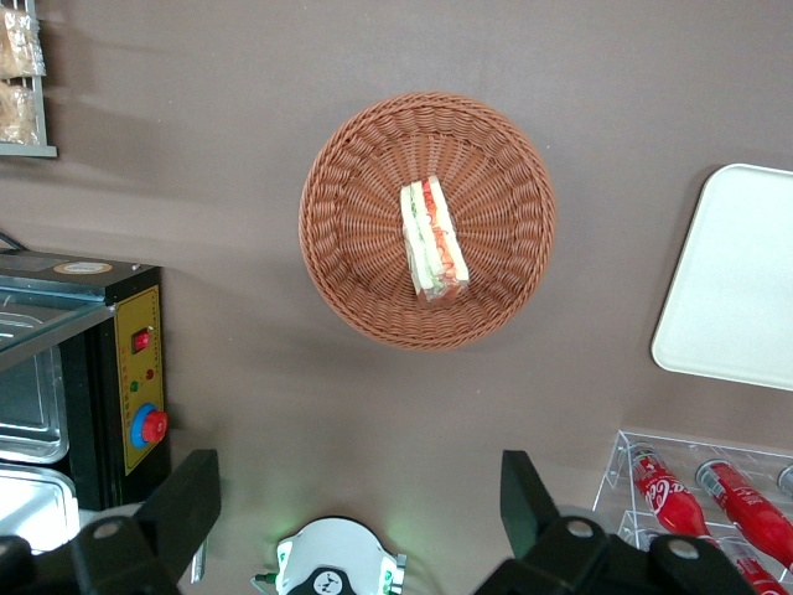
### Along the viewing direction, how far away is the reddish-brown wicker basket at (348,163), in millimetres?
563 mm.

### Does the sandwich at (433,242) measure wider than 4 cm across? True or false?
True.

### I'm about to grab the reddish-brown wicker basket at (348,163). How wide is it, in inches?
11.3 in.

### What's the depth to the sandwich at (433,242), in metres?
0.504 m.

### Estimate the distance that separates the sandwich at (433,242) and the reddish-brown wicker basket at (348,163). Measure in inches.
5.9 in.

